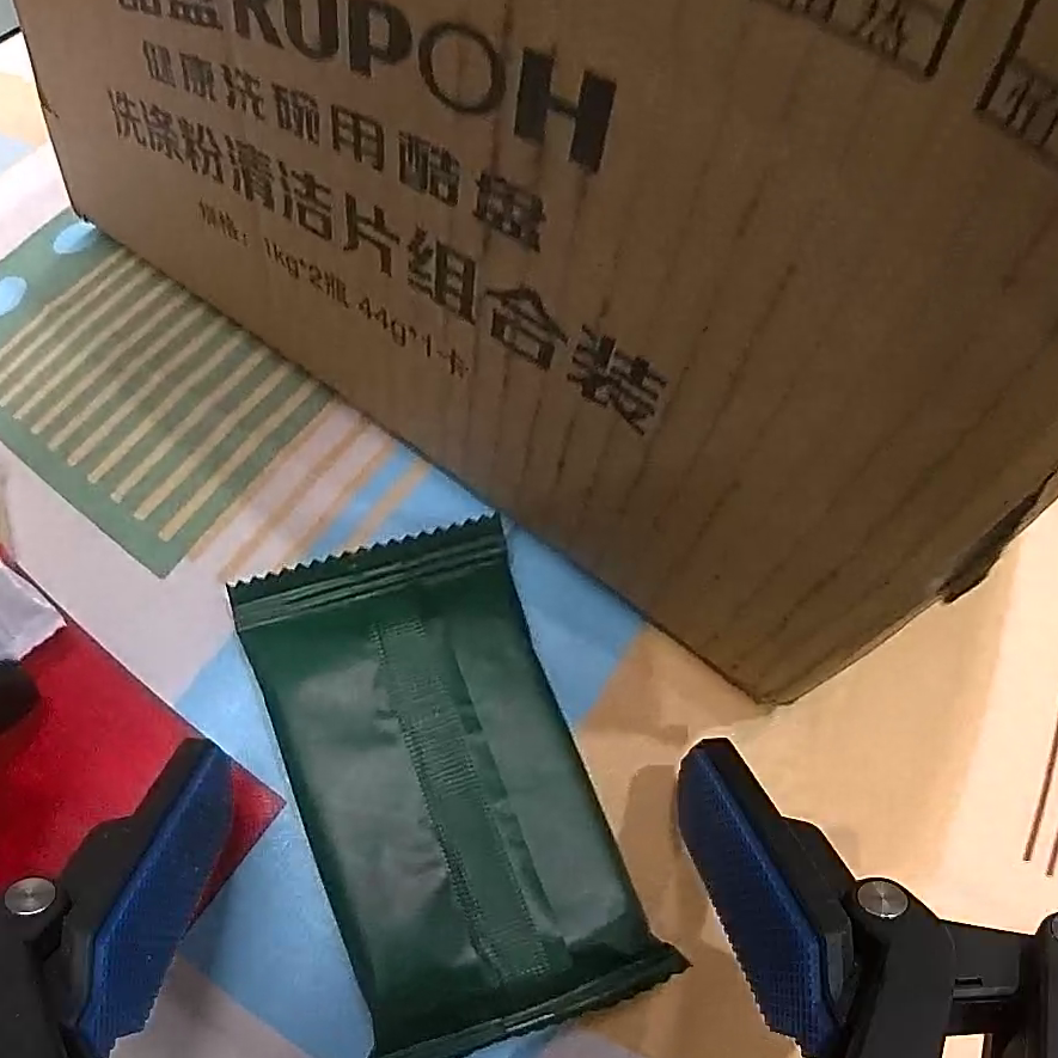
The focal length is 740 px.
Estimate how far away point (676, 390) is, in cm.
8.9
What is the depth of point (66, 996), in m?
0.06
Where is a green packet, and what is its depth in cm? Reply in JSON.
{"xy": [468, 857], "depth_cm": 10.9}
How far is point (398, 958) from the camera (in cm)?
10.1
